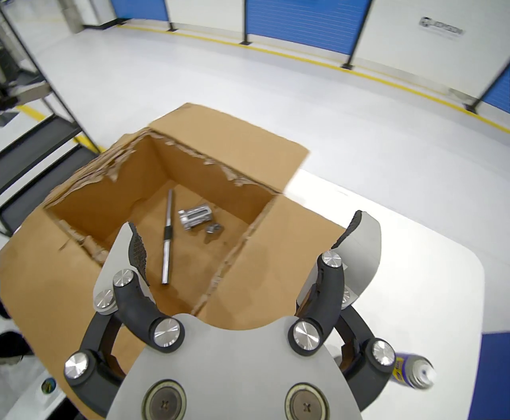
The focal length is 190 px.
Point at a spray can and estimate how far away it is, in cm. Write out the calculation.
Position in the image: (413, 371)
Endpoints: (411, 387), (417, 354)
Size in pixels = sqrt((417 - 411)^2 + (387 - 354)^2) = 34 px
Real size ≈ 4.4 cm
Distance = focal length * real size / size in pixels = 190 * 4.4 / 34 = 24.6 cm
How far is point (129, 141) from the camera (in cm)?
35.8
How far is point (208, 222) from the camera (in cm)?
43.3
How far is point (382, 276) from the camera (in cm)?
38.1
